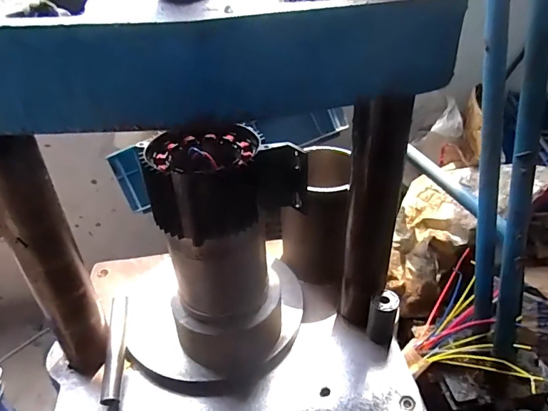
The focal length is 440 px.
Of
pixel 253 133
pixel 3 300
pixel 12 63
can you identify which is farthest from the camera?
pixel 3 300

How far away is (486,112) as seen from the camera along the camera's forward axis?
0.553 metres

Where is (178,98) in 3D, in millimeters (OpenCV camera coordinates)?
(-77, -86, 360)

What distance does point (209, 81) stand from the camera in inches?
13.96

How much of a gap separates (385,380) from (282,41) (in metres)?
0.452

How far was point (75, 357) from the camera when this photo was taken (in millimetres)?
607

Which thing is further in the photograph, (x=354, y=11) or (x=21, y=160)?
(x=21, y=160)

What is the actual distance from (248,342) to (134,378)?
16.2 centimetres

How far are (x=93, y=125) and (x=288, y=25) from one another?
0.178 m

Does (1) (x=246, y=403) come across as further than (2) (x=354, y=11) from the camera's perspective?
Yes

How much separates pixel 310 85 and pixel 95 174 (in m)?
0.886

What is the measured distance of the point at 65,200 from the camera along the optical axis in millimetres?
1152

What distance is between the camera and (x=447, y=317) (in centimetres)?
70.9

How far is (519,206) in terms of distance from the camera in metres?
0.519

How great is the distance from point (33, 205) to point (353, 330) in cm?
44.8

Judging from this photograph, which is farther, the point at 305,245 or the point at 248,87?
the point at 305,245

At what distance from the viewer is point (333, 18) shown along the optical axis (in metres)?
0.360

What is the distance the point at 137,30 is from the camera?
1.067ft

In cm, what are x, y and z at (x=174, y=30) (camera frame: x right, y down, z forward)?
(-7.3, -12.8, 32.8)

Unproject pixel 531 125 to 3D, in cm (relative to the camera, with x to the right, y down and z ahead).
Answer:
(28.8, -9.0, 48.3)

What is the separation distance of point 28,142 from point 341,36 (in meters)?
0.320

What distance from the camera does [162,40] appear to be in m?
0.332

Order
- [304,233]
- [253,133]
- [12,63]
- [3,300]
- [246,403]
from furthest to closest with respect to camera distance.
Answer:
[3,300], [304,233], [246,403], [253,133], [12,63]
